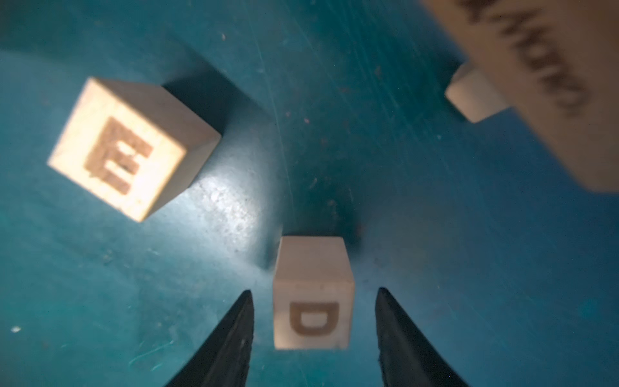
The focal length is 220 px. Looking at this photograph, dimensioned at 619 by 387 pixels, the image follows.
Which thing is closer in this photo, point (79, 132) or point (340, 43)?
point (79, 132)

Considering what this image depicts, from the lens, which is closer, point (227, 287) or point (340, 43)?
point (340, 43)

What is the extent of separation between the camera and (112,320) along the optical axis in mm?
116

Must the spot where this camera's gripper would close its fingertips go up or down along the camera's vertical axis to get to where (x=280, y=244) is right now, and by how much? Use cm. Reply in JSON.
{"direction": "up", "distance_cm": 2.6}

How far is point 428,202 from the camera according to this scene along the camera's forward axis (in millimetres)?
103

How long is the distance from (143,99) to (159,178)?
0.079ft

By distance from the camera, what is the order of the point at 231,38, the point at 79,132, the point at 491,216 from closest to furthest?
1. the point at 79,132
2. the point at 231,38
3. the point at 491,216

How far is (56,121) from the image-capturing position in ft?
0.292

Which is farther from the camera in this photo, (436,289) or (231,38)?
(436,289)

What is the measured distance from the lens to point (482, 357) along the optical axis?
0.131 meters

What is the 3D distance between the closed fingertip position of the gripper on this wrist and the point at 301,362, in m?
0.058

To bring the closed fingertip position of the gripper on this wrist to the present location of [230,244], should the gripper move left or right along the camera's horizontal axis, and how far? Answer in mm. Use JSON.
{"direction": "left", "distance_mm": 43}

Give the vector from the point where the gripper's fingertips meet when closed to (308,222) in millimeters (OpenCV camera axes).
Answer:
(-5, -35, 10)

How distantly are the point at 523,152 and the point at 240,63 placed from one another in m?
0.129

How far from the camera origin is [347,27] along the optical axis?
83 millimetres

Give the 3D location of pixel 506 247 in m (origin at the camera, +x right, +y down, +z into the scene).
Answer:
(0.102, 0.030, 0.111)

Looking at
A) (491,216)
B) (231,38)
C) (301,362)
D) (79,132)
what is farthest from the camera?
(301,362)

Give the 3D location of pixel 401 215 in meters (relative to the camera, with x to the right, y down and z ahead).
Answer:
(0.045, 0.013, 0.105)

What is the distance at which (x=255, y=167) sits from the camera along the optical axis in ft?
0.316

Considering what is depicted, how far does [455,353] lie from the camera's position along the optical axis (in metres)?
0.130

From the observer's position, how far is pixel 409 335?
0.064m

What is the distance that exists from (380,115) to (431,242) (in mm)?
65

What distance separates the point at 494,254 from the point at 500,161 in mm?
46

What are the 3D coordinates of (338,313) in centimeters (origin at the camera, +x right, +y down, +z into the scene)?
(1.1, 4.3, 7.8)

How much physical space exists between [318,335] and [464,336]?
0.104m

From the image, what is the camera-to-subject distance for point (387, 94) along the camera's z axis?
3.55 inches

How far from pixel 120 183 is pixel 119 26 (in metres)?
0.058
